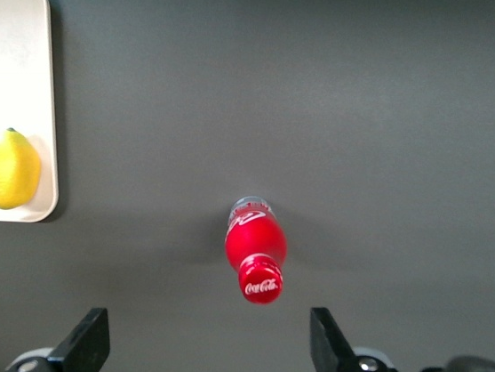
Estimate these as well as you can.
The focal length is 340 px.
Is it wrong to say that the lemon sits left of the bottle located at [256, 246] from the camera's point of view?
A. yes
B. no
B

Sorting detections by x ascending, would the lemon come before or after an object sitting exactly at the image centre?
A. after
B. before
B

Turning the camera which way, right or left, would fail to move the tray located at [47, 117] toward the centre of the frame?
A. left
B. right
B

